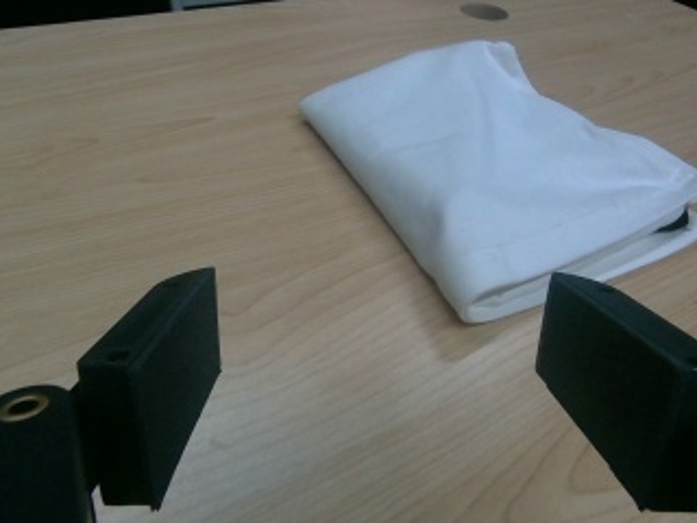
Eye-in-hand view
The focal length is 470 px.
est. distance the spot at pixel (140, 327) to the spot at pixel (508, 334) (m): 0.17
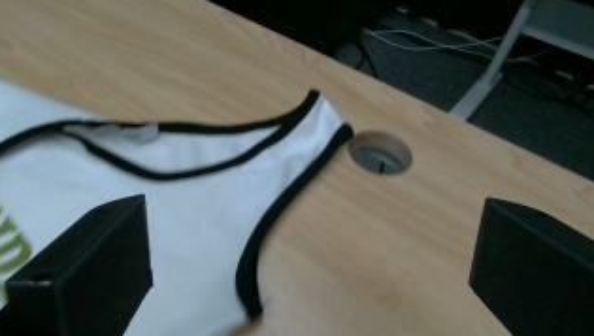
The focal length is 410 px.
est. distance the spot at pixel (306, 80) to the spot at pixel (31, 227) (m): 0.25
